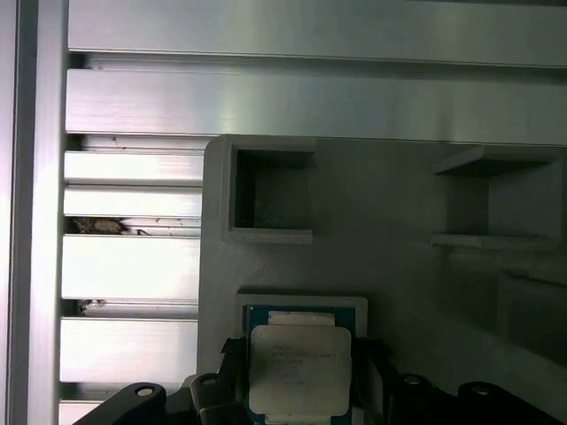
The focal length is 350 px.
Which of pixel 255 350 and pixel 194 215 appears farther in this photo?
pixel 194 215

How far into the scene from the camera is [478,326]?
165mm

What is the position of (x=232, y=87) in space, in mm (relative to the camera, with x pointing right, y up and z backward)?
(-24, 62, -167)

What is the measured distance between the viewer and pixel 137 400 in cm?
9.4

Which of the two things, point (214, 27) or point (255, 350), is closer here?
point (255, 350)

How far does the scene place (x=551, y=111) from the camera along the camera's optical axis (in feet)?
0.56

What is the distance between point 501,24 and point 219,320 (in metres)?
0.20

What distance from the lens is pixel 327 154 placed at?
0.538 feet

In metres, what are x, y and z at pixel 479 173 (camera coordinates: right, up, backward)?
(0.088, 0.019, -0.156)

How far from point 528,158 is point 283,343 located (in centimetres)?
11.7

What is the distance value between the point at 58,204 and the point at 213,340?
98 millimetres

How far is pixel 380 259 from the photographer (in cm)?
16.3

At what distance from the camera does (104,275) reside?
0.17m

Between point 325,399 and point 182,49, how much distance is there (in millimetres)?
171

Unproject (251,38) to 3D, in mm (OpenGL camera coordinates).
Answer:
(-16, 86, -168)

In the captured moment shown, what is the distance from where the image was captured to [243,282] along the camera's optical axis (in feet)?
0.53

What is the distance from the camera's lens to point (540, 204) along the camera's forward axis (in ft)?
0.43

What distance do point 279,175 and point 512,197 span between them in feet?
0.33

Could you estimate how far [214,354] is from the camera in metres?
0.16

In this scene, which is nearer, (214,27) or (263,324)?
(263,324)

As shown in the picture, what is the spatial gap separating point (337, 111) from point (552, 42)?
0.11m
